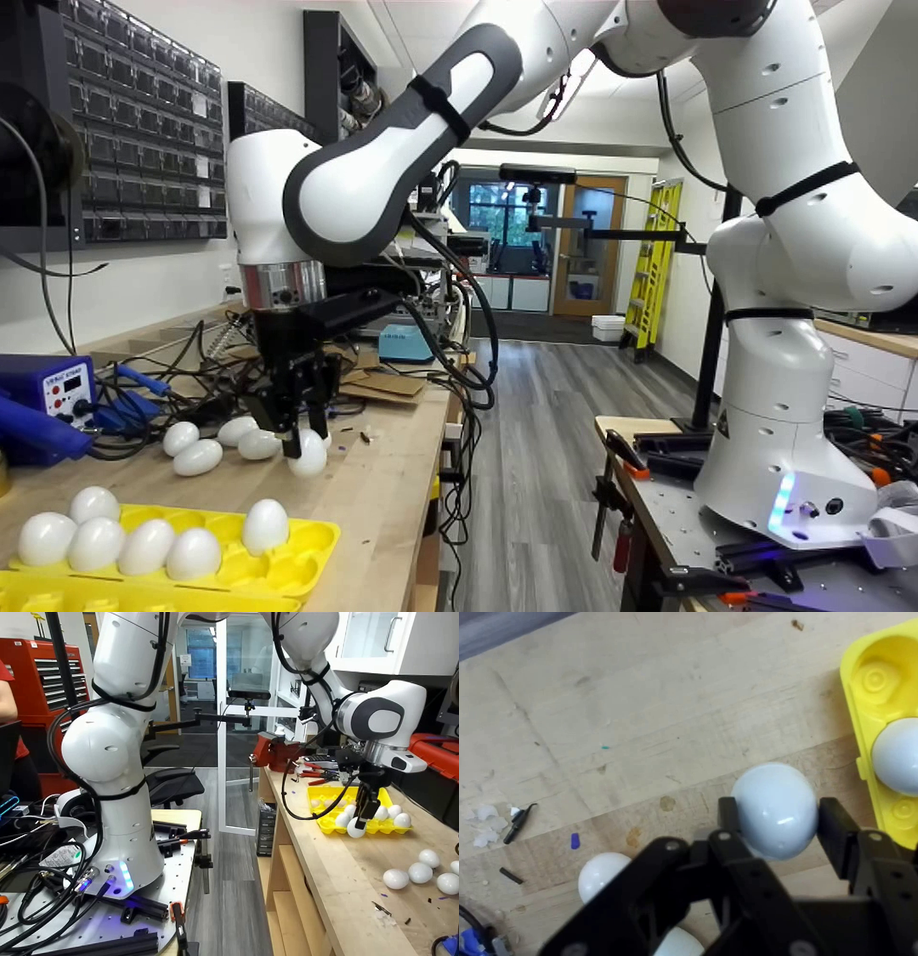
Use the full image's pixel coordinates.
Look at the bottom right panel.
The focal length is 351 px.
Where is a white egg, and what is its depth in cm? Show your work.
Location: (775, 808)
Edge pixels: (764, 763), (791, 858)
Span in pixels = √((791 - 764)² + (858 - 763)²) = 99 px
True span ≈ 5.0 cm
Distance from the camera = focal length · true span / span in pixels = 351 · 5.0 / 99 = 17.7 cm
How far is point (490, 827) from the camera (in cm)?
28.1
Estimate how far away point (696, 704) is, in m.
0.245
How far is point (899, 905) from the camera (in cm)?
8.6
